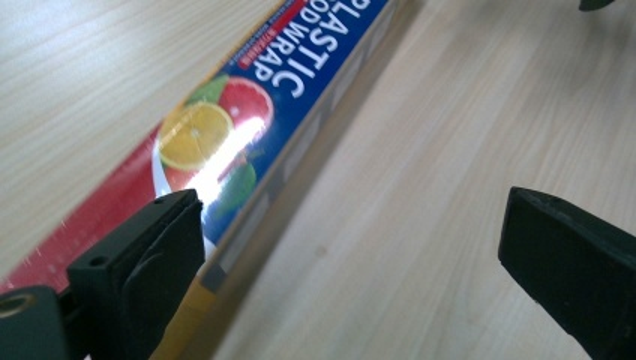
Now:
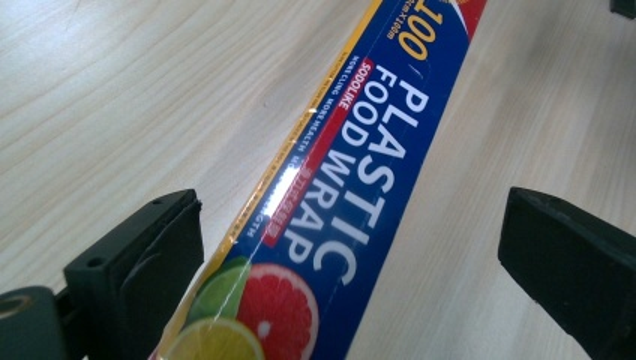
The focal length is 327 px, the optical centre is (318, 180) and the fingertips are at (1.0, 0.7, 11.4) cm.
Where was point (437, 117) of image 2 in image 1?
[373, 12]
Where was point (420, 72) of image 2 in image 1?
out of view
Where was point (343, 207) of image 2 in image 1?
[297, 55]
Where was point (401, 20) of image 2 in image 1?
out of view
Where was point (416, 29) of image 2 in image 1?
out of view
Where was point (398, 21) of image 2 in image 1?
out of view
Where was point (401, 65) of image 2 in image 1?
out of view
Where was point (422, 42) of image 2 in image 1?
out of view
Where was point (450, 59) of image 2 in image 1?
out of view
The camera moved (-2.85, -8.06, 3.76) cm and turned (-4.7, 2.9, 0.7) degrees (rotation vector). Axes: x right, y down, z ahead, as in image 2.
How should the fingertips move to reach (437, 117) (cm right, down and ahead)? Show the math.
Match in image 1: (373, 12)
Lens distortion: small
Without the rotation = (373, 12) rotated by (4.7, -2.9, -0.7) degrees = (356, -23)
Shift in y = -23 - 117 = -140 px
Pixels from centre = -23 - 180 = -203 px
Depth = (focal length × move down - pixels from centre × move ahead) / shift = (327 × (-8.06) - (-203) × 3.76) / (-140) = (-2635.62 - (-763.28)) / (-140) = -1872.34 / (-140) = 13.4 cm
Right of the camera = (x - centre x) × depth / focal length = (437 - 318) × 13.4 / 327 = 4.9 cm
Down from the camera = (y - centre y) × depth / focal length = (117 - 180) × 13.4 / 327 = -2.6 cm
Offset = (right, down, depth) - fingertips = (4.9, -2.6, 13.4) - (1.0, 0.7, 11.4) = (3.9, -3.3, 2.0) cm
Would the fingertips close on that exact spot? no
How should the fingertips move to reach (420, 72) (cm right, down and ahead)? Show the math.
Match in image 1: out of view, so can't triangulate
Depth by eye ≈ 13.8 cm
Right of the camera = (x - centre x) × depth / focal length = (420 - 318) × 13.8 / 327 = 4.3 cm
Down from the camera = (y - centre y) × depth / focal length = (72 - 180) × 13.8 / 327 = -4.6 cm
Offset = (right, down, depth) - fingertips = (4.3, -4.6, 13.8) - (1.0, 0.7, 11.4) = (3.3, -5.3, 2.4) cm
Would the fingertips close on that exact spot? no
